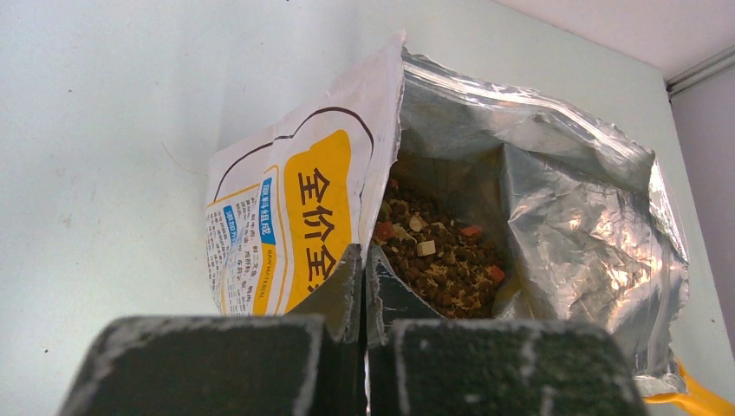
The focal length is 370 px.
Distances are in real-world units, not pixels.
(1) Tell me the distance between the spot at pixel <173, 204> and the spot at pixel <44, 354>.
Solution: 15.3 centimetres or so.
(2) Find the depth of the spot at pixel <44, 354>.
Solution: 29.2 centimetres, roughly.
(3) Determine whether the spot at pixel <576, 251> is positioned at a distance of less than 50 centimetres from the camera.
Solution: yep
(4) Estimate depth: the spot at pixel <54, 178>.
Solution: Its depth is about 32.8 centimetres.
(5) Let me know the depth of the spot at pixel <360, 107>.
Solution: I'd say 15.7 centimetres.
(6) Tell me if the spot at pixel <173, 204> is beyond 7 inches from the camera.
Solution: yep
